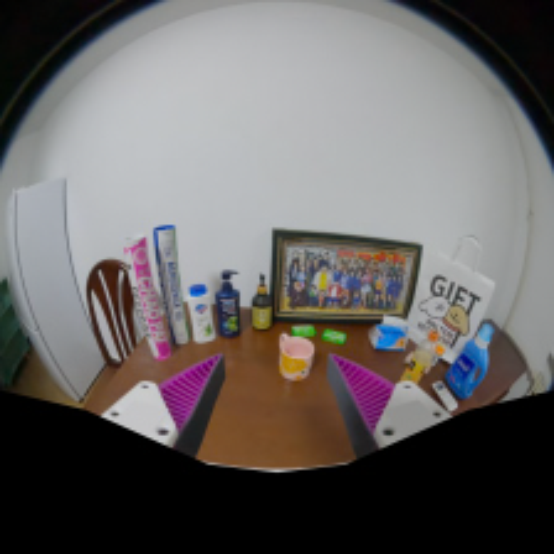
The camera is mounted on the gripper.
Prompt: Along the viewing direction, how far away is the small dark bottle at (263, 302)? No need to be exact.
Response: ~749 millimeters

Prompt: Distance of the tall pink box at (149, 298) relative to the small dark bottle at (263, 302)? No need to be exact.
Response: ~382 millimeters

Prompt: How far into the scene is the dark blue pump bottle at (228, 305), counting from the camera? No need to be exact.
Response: ~684 millimeters

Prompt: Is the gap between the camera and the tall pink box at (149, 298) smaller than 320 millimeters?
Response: nope

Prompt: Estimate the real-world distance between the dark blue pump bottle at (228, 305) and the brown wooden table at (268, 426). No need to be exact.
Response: ~396 millimeters

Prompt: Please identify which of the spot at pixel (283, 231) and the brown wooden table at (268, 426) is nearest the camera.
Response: the brown wooden table at (268, 426)

